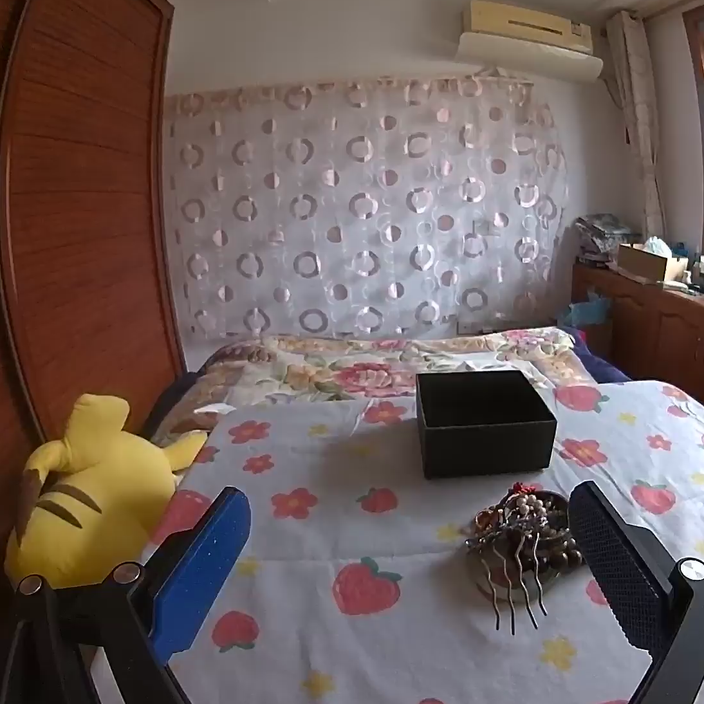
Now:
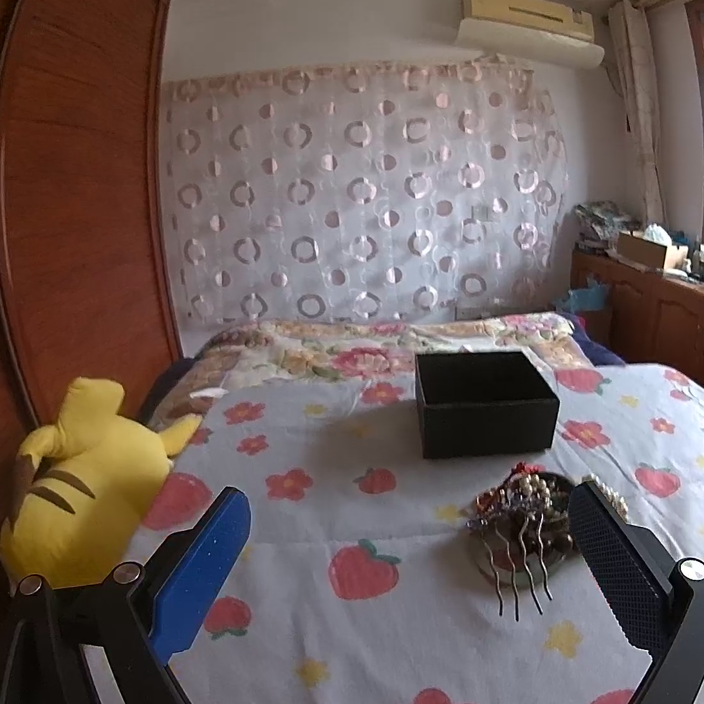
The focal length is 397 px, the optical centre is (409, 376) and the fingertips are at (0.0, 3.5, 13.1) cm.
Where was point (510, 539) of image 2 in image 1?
[507, 557]
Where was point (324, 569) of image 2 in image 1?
[328, 586]
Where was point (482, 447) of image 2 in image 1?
[481, 466]
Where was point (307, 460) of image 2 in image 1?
[312, 479]
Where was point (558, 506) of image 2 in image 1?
[554, 524]
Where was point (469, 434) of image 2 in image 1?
[468, 455]
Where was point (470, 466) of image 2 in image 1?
[470, 485]
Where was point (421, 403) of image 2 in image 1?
[422, 424]
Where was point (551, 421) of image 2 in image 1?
[548, 441]
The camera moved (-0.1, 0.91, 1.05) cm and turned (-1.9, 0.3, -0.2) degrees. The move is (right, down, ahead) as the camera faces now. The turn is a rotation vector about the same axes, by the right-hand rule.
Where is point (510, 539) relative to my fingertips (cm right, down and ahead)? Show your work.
In image 1: (507, 557)
Lens distortion: too large to triangulate
Depth by eye ~ 27.2 cm
Right of the camera ~ 7.5 cm
Down from the camera ~ 12.1 cm
From the fingertips = (right, down, depth) - fingertips = (7.5, 12.1, 27.2) - (0.0, 3.5, 13.1) = (7.5, 8.6, 14.1) cm
Would closing now pinch that exact spot? no
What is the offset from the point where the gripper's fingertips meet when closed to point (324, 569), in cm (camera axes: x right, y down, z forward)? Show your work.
In image 1: (328, 586)
Lens distortion: too large to triangulate
Depth by eye ~ 24.8 cm
Right of the camera ~ -6.0 cm
Down from the camera ~ 13.4 cm
From the fingertips = (right, down, depth) - fingertips = (-6.0, 13.4, 24.8) - (0.0, 3.5, 13.1) = (-6.0, 9.9, 11.7) cm
Would closing now pinch that exact spot? no
